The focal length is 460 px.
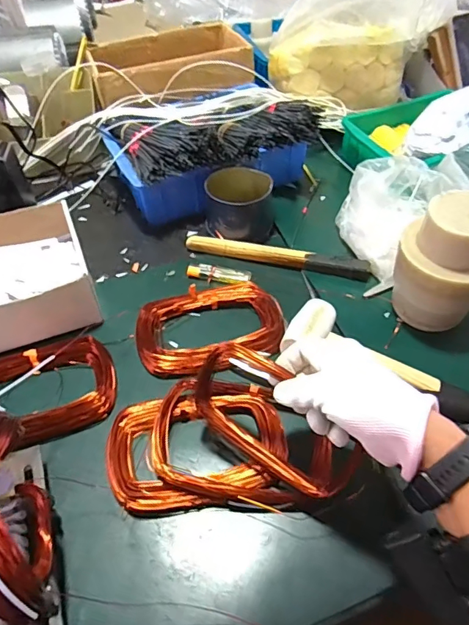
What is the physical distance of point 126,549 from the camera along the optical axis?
1.393ft

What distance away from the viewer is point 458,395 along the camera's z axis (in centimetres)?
49.4

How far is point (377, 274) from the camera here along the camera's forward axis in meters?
0.63

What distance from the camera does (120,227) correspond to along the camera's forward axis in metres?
0.73

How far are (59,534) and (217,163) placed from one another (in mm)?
503

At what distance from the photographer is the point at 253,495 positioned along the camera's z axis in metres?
0.44

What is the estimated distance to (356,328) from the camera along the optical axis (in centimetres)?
58.0

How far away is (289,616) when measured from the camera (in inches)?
15.32

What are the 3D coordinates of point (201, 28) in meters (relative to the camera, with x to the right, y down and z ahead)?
(-0.064, -0.548, 0.896)

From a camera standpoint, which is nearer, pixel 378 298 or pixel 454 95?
pixel 378 298

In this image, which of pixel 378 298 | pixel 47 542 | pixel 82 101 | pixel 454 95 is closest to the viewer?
pixel 47 542

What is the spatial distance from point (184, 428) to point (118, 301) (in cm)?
21.6

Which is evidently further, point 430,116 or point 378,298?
point 430,116

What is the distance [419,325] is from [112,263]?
1.399ft

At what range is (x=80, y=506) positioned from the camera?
45.0 cm

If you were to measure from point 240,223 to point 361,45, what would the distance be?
0.45 m

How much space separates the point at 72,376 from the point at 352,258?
39.8 centimetres

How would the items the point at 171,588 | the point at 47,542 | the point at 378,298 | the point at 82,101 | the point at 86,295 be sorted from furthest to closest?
the point at 82,101 → the point at 378,298 → the point at 86,295 → the point at 171,588 → the point at 47,542

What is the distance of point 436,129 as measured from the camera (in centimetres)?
73.4

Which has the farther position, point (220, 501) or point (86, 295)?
point (86, 295)

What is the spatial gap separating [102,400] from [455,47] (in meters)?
0.86

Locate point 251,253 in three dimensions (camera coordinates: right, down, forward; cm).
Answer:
(2.5, -8.3, 65.3)

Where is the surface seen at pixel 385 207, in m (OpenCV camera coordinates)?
(0.220, -0.153, 0.677)
